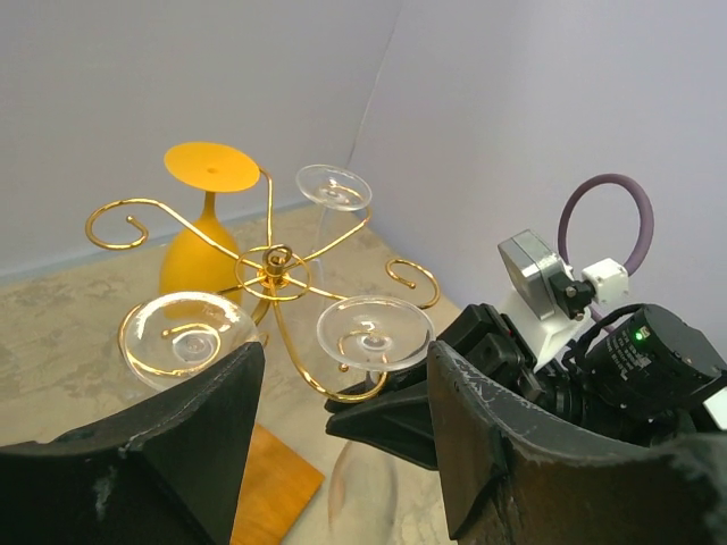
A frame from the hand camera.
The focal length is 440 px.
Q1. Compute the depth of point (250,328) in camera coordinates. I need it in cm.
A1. 25.3 cm

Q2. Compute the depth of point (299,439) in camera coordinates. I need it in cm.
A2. 57.9 cm

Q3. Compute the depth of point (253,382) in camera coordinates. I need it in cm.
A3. 13.3 cm

